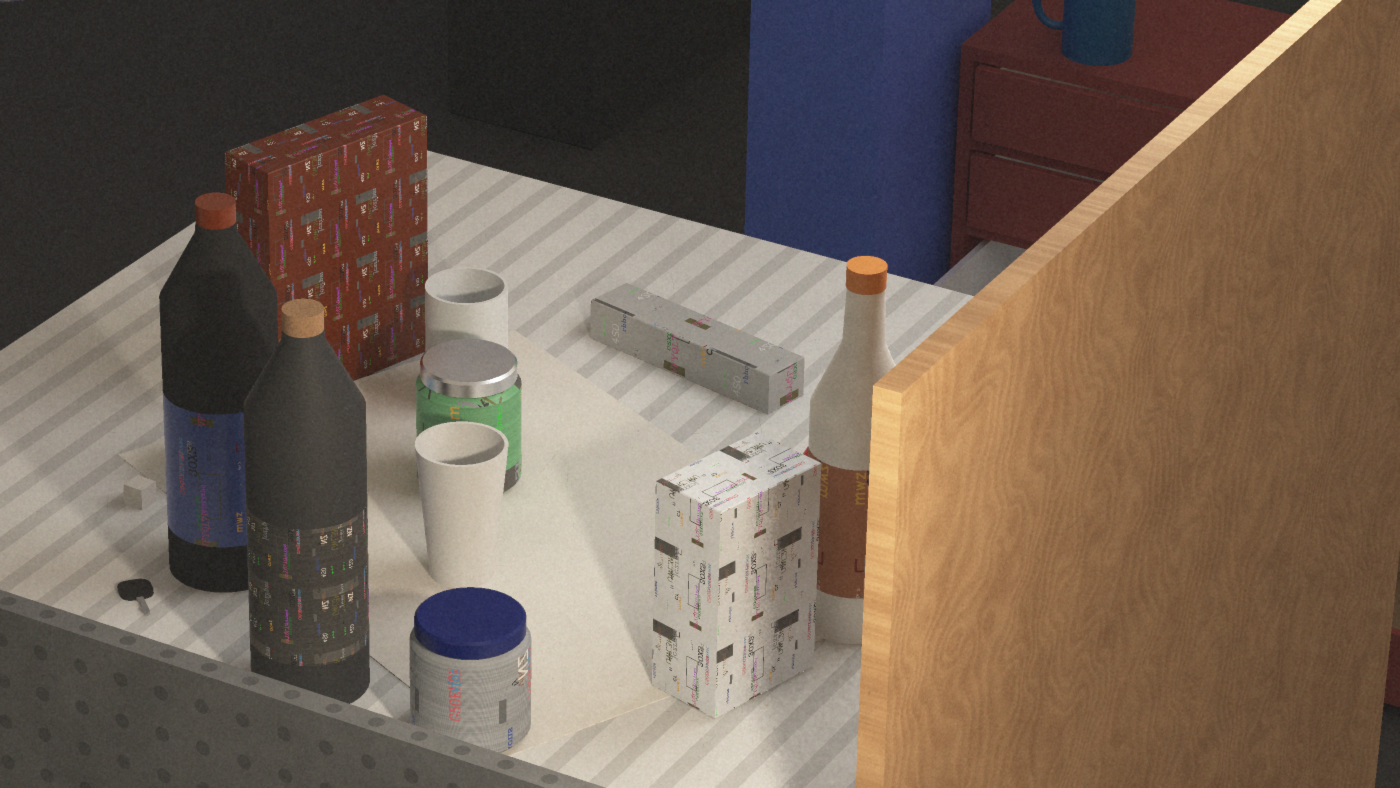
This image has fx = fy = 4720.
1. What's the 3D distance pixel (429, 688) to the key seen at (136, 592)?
around 0.32 metres
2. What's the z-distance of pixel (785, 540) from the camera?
around 3.45 metres
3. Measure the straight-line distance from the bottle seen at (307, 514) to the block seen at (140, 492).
around 0.36 metres
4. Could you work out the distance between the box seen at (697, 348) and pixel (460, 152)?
around 2.35 metres
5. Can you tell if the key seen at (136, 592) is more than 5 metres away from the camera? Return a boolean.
false
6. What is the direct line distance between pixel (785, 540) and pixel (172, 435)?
around 0.48 metres
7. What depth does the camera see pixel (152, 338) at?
around 3.97 metres
